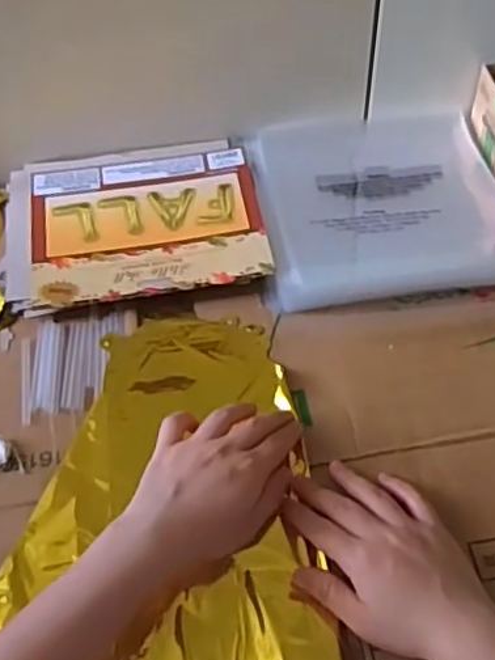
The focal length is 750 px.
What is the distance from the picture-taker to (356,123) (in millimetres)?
740

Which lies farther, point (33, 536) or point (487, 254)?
point (487, 254)

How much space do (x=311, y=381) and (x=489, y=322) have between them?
0.506 ft

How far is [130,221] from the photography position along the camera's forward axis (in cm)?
65.2

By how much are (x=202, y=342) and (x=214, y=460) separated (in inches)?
5.75

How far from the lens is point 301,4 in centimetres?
72.3

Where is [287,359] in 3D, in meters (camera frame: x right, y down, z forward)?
(0.031, 0.024, 0.580)

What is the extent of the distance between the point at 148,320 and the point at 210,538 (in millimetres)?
216

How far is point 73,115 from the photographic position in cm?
73.1

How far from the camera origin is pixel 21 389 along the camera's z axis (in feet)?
1.863

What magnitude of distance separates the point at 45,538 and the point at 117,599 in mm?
117

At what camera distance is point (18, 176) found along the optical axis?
70.1cm

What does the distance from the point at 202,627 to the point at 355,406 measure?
19.2cm

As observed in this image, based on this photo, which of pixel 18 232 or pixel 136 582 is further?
pixel 18 232

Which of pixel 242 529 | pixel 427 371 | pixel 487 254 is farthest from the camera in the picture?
pixel 487 254

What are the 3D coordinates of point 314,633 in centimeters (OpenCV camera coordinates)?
(4.1, 18.6, 44.5)

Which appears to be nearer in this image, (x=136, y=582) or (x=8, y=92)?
(x=136, y=582)

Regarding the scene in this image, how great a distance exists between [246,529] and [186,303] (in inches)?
8.41

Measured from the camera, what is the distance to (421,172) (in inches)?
27.14

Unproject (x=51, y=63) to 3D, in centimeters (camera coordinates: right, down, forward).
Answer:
(-17.4, -23.7, 70.2)

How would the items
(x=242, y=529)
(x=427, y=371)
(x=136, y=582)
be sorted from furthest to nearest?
1. (x=427, y=371)
2. (x=242, y=529)
3. (x=136, y=582)

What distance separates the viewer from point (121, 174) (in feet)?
2.284

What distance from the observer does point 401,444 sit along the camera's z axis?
0.525 metres
